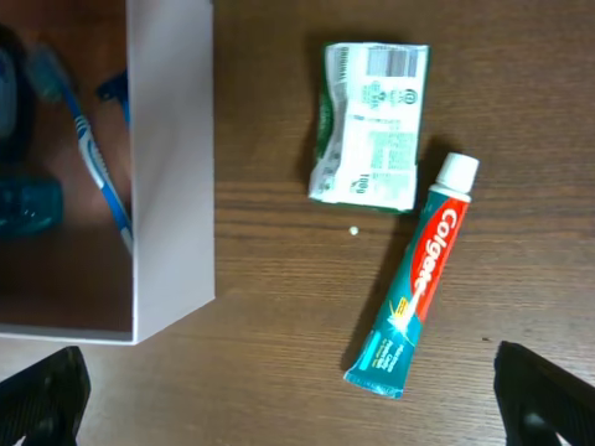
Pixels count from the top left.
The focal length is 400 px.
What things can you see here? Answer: A Colgate toothpaste tube, a green-and-white packet with a barcode, and an open box holding a toothbrush and other blue and teal items, all on a wooden surface.
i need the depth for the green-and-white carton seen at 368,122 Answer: roughly 213 mm
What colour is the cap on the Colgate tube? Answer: White
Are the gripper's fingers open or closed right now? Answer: Open
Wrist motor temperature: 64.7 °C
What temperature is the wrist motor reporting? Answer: 64.7 °C
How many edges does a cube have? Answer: Twelve
